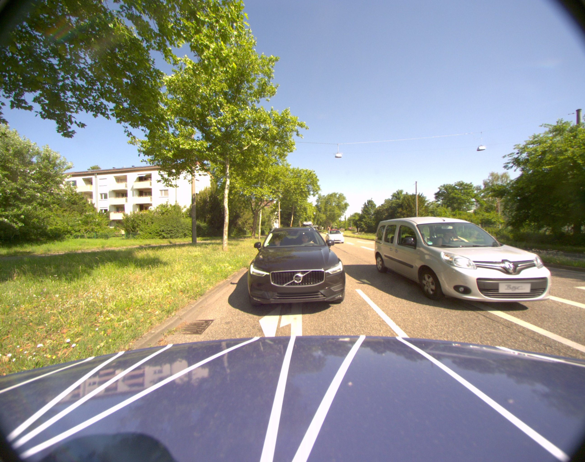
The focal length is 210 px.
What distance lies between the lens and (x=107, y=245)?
18.2 metres

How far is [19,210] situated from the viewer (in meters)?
13.9

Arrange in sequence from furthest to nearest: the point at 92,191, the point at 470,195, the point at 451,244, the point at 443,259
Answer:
the point at 470,195
the point at 92,191
the point at 451,244
the point at 443,259

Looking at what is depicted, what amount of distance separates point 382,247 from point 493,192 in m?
18.0

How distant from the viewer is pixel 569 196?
1338 centimetres

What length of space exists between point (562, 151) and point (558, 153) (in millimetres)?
522

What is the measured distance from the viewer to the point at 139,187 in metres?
36.7

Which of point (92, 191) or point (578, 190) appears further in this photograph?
point (92, 191)

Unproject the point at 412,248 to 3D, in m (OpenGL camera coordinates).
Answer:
(2.71, -0.35, -4.70)

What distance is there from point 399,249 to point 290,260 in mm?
3143

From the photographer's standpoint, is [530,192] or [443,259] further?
[530,192]

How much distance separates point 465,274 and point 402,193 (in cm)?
5621

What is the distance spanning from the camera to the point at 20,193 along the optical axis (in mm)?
14929

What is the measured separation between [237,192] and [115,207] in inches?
1194

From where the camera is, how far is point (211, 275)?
718 cm

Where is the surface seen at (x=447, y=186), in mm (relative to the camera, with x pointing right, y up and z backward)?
(37448, 11292, -49875)

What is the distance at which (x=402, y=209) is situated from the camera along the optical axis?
4475 cm

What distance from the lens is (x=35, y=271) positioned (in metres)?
7.61

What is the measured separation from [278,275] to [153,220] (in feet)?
92.7

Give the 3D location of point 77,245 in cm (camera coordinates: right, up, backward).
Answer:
(-1820, -105, -1731)

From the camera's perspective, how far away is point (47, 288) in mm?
5431

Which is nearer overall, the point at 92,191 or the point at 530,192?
the point at 530,192

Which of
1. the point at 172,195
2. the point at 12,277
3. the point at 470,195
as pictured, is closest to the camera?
the point at 12,277
